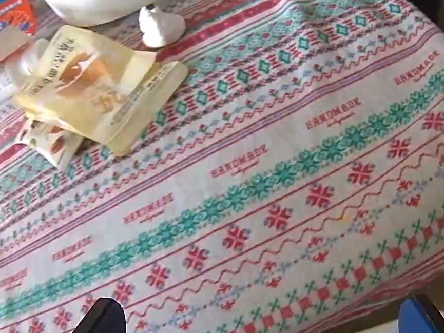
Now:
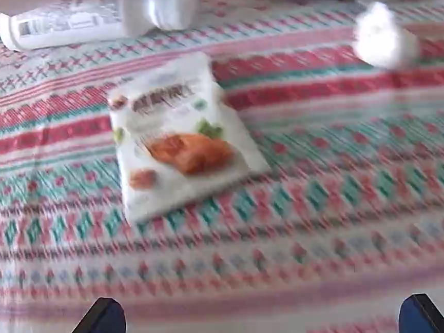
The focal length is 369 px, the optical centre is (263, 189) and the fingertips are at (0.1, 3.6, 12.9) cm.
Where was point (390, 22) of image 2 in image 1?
[152, 17]
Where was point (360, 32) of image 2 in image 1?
[143, 30]
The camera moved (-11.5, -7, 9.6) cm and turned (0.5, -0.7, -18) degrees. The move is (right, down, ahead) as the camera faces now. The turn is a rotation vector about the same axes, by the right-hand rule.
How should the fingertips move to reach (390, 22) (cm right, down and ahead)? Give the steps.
Match in image 1: (152, 17)
Lens distortion: too large to triangulate
Estimated depth ≈ 18.4 cm
Right of the camera ≈ 7.2 cm
Down from the camera ≈ -9.4 cm
From the fingertips = (right, down, depth) - fingertips = (7.2, -9.4, 18.4) - (0.1, 3.6, 12.9) = (7.1, -13.0, 5.5) cm
Is that point where the fingertips would close? no
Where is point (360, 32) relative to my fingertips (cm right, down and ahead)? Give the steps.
Match in image 1: (143, 30)
Lens distortion: too large to triangulate
Estimated depth ≈ 20.2 cm
Right of the camera ≈ 5.8 cm
Down from the camera ≈ -9.5 cm
From the fingertips = (right, down, depth) - fingertips = (5.8, -9.5, 20.2) - (0.1, 3.6, 12.9) = (5.7, -13.1, 7.3) cm
Is that point where the fingertips would close? no
